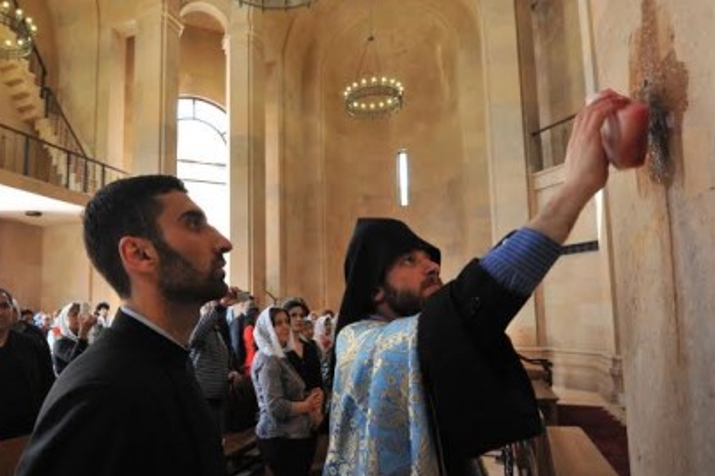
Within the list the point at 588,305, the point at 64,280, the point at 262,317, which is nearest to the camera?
the point at 262,317

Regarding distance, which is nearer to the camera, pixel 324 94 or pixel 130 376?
pixel 130 376

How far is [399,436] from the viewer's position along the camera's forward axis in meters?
1.29

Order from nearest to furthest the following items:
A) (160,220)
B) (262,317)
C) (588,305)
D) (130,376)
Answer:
(130,376)
(160,220)
(262,317)
(588,305)

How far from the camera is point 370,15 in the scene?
18787 mm

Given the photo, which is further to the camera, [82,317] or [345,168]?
[345,168]

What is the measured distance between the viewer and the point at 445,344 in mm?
1124

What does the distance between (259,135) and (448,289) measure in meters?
13.2

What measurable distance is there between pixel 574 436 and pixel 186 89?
17310mm

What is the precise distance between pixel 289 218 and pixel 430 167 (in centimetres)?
584

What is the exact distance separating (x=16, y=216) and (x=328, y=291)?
9.38 m

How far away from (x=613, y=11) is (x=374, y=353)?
1.11 meters

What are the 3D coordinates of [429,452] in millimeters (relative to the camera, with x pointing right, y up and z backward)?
(167, -509, -1210)

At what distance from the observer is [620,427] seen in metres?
6.86

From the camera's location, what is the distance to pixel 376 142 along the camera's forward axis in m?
20.1

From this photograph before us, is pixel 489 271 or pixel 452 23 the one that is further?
pixel 452 23

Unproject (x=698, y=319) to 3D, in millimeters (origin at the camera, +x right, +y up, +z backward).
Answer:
(575, -141, -916)

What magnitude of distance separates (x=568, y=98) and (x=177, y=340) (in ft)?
44.0

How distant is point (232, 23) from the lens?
1398 centimetres

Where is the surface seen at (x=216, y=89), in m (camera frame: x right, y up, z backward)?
(-5.12, 5.32, -18.63)

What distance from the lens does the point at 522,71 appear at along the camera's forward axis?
11.4m

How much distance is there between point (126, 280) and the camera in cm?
123

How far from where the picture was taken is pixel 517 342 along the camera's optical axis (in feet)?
35.4
